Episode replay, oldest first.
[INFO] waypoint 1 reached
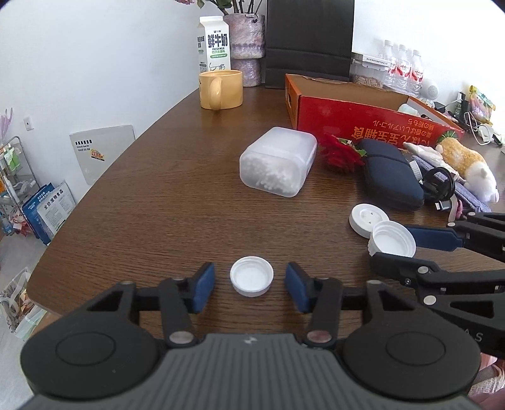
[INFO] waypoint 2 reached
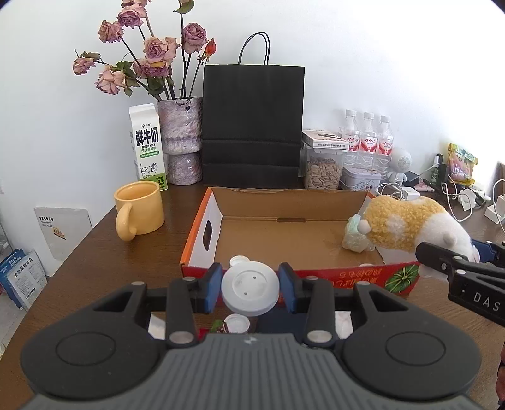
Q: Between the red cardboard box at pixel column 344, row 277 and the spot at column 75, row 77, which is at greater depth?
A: spot at column 75, row 77
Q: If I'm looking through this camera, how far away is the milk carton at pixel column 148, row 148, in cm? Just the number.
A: 53.7
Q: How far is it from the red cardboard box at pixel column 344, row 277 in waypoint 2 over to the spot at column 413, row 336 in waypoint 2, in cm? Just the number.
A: 22.0
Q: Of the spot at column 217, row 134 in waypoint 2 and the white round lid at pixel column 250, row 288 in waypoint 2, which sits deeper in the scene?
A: spot at column 217, row 134 in waypoint 2
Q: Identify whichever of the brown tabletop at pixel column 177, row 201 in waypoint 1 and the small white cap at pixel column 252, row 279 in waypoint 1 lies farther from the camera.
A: brown tabletop
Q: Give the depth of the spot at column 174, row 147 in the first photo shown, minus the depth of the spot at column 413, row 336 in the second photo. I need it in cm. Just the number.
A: 28.2
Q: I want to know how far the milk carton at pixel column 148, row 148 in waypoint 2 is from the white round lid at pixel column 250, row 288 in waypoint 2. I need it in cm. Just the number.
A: 51.9
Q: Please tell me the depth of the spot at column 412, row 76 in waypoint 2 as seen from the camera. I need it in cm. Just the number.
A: 55.5
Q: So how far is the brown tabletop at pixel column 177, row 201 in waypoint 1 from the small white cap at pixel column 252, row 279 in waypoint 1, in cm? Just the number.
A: 12.2
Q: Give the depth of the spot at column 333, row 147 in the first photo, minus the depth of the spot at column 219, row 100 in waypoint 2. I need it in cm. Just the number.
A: -28.4
